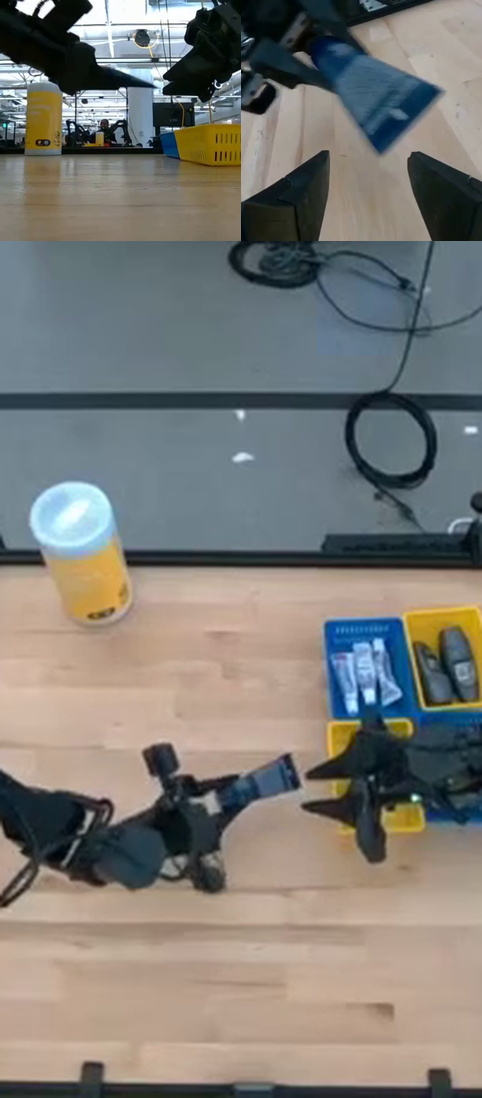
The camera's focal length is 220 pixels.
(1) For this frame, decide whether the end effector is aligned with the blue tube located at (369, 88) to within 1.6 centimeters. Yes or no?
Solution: No.
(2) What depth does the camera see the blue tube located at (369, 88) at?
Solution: 12.7 centimeters.
